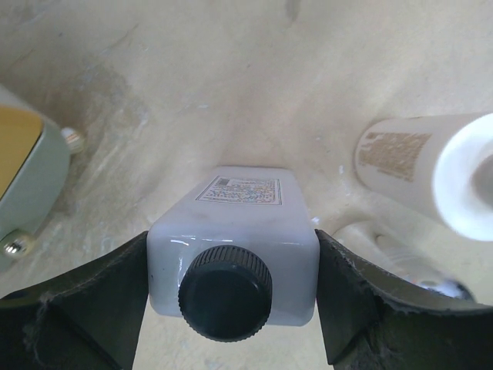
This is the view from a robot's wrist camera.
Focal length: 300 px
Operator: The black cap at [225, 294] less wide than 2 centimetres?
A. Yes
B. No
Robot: B. No
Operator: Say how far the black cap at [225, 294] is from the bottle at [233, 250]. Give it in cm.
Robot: 1.7 centimetres
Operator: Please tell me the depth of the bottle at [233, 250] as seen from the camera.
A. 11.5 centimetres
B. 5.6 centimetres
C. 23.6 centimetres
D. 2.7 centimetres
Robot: A. 11.5 centimetres
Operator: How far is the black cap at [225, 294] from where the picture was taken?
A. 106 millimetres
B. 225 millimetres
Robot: A. 106 millimetres
